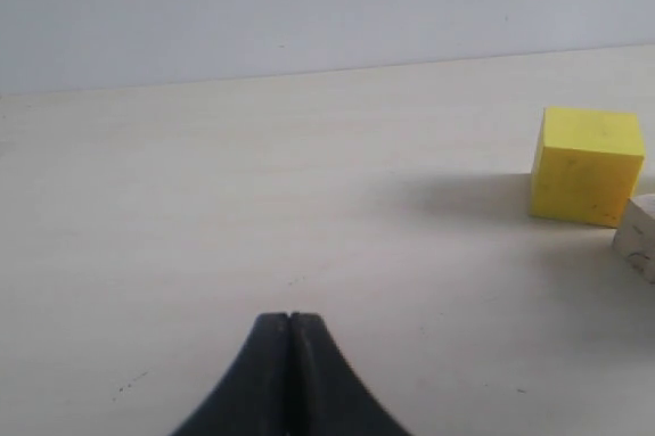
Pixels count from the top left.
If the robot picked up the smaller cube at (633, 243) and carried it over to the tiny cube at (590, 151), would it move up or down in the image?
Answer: up
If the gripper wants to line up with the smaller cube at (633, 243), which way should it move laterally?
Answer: right
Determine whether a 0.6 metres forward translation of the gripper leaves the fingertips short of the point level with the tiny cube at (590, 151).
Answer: no
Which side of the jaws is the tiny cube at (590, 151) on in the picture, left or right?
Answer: right
